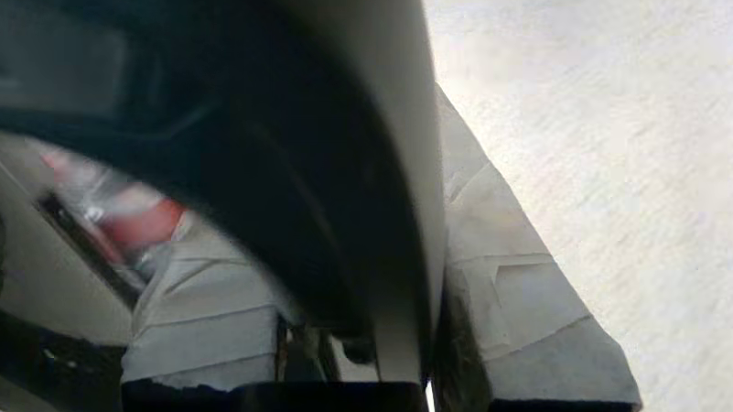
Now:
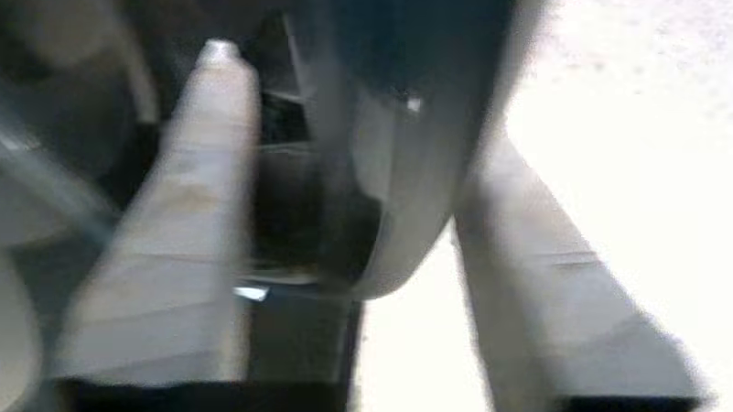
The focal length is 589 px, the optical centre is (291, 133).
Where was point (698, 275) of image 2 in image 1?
out of view
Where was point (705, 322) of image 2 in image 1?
out of view
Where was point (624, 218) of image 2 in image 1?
out of view
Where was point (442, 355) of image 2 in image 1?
out of view
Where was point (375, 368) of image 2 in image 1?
out of view
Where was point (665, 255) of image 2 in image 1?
out of view
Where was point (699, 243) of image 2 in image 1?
out of view
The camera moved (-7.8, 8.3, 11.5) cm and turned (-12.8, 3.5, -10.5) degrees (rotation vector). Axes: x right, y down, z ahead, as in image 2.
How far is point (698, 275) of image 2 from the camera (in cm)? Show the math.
Match in image 1: out of view, so can't triangulate
Depth ≈ 20.2 cm
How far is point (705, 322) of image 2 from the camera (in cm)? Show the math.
Match in image 1: out of view, so can't triangulate
Depth ≈ 19.5 cm
